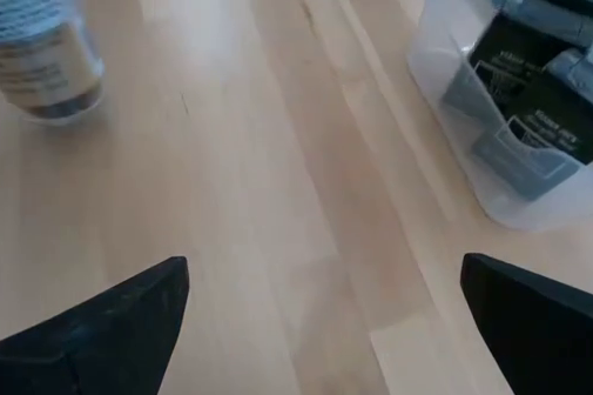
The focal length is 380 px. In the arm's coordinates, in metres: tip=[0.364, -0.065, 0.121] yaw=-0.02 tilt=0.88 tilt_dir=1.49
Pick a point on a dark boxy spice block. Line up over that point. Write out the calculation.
Dark boxy spice block: pixel (573, 115)
Where the gripper would land: (287, 351)
Offset right in the image ≈ 0.150 m
Offset up in the image ≈ 0.111 m
Image right, in the arm's axes = (cos(yaw), sin(yaw)) = (cos(-0.02), sin(-0.02)) = (1.000, -0.020)
Image up, in the arm's axes = (-sin(yaw), cos(yaw)) = (0.020, 1.000)
Move = offset right * image right + offset up * image up = 0.150 * (1.000, -0.020) + 0.111 * (0.020, 1.000) = (0.152, 0.108) m
Target = tip + move = (0.364, -0.065) + (0.152, 0.108) = (0.516, 0.043) m
Distance to move = sqrt(0.152^2 + 0.108^2) = 0.186 m
Lined up before the move (within 0.02 m)? 0.186 >= 0.02, so no
